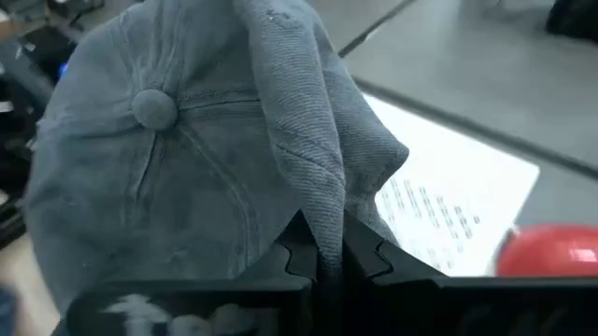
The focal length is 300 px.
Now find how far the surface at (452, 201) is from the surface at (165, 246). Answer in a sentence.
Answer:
I'd say 23.2 cm.
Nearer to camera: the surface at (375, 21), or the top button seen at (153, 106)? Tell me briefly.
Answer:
Closer: the top button seen at (153, 106)
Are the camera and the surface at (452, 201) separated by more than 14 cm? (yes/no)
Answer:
Yes
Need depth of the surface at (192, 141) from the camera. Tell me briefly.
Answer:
About 13.8 cm.
